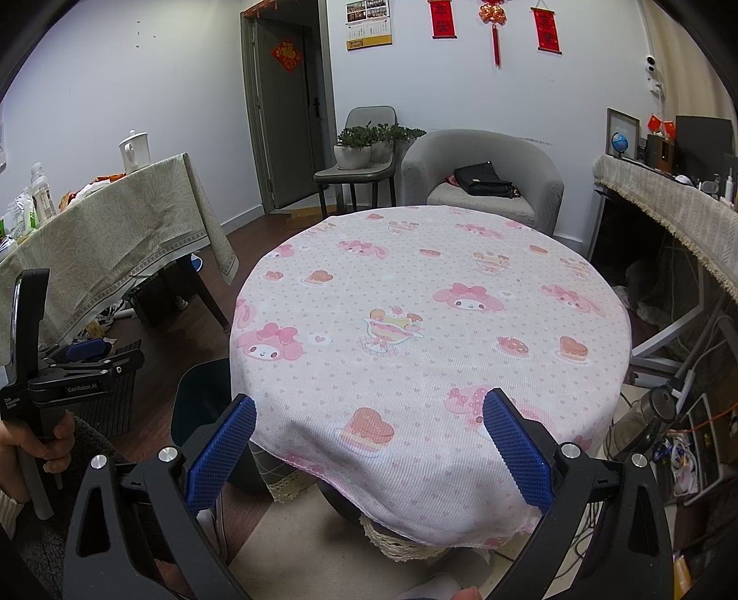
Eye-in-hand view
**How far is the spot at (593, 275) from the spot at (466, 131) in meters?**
1.409

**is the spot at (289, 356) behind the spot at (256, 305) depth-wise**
No.

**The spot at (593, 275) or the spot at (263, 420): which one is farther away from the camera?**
spot at (593, 275)

